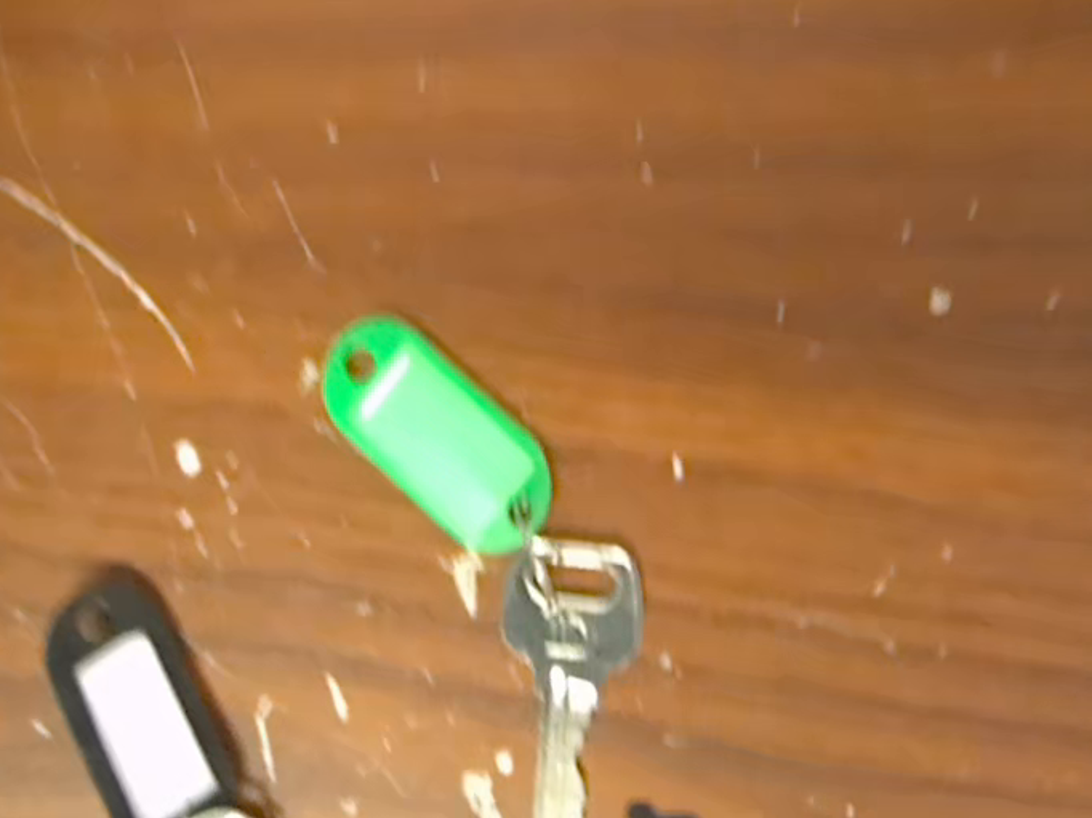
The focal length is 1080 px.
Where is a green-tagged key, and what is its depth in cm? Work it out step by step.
Location: (434, 434)
Edges: (336, 341), (537, 528)
Apparent size = sqrt((537 - 336)**2 + (528 - 341)**2) = 275 px
Physical size ~ 5.0 cm
Distance from the camera = focal length * physical size / apparent size = 1080 * 5.0 / 275 = 19.6 cm
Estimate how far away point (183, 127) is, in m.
0.225
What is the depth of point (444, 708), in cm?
19.8
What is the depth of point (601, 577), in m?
0.198
